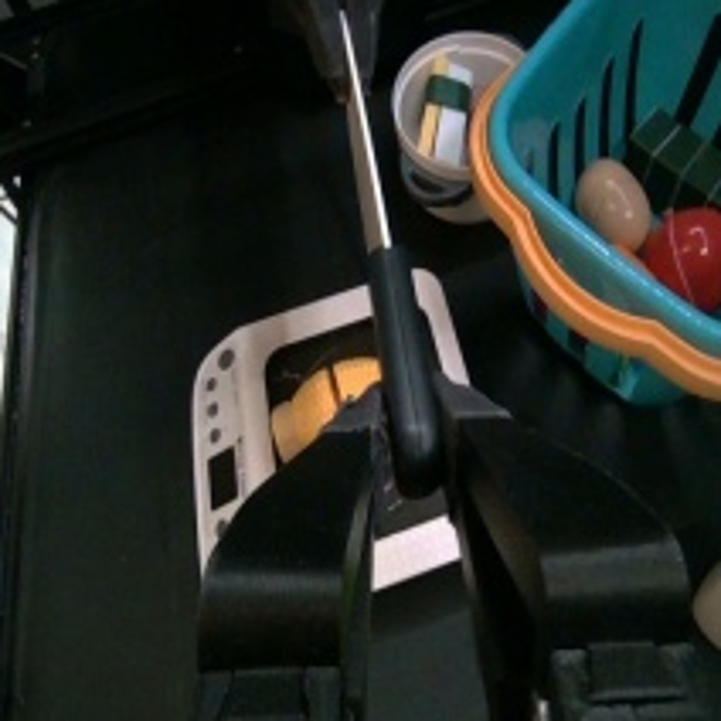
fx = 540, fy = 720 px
how far away is the surface at (232, 178) from the camera in this shot
(1) 96 centimetres (2) 46 centimetres
2
Is the camera more than 80 centimetres away from the surface at (83, 39)?
(1) Yes (2) No
2
How far away does the surface at (209, 596) sit from the point where this was shot?
(1) 15 centimetres (2) 7 centimetres
2
Distance from the surface at (382, 552) to the surface at (83, 39)?
(1) 54 centimetres (2) 27 centimetres (3) 13 centimetres
1
farther from camera: the surface at (712, 386) or the surface at (382, 552)?
(1) the surface at (712, 386) (2) the surface at (382, 552)
2
How far are the surface at (232, 178) and the surface at (209, 596) from each other?
(1) 6 centimetres (2) 23 centimetres (3) 42 centimetres (4) 12 centimetres
3
i need the depth for the surface at (117, 283)
(1) 62 centimetres (2) 43 centimetres (3) 90 centimetres
2
